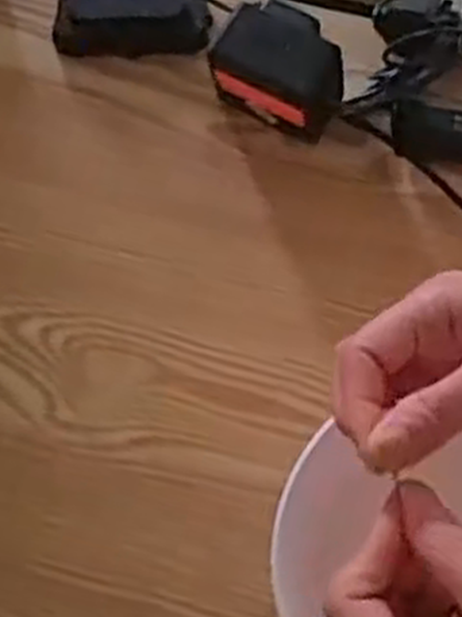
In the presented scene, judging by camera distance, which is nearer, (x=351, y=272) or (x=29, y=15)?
(x=351, y=272)

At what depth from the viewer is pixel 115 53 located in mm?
704

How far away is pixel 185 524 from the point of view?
0.611 metres

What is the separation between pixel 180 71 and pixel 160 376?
21.4 centimetres

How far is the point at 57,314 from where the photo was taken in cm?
65.9

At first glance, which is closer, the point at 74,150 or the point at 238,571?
the point at 238,571

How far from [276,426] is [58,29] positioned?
0.322m

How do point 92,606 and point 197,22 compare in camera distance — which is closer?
point 92,606

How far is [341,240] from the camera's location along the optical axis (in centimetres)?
65.1

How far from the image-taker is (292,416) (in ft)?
2.031

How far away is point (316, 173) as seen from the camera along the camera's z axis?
2.178 ft

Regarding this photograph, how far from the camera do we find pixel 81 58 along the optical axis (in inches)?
27.87

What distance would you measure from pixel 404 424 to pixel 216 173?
1.194ft

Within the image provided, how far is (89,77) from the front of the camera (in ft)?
2.312

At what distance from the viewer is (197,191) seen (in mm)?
676

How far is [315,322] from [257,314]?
0.123 ft

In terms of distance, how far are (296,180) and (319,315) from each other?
95 mm

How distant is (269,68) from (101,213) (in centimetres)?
15.0

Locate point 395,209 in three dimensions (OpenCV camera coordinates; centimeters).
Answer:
(10.8, -6.5, 65.3)

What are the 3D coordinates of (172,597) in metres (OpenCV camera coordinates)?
(-0.031, 0.159, 0.600)

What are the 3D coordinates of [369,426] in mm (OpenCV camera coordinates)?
(48, 40, 354)
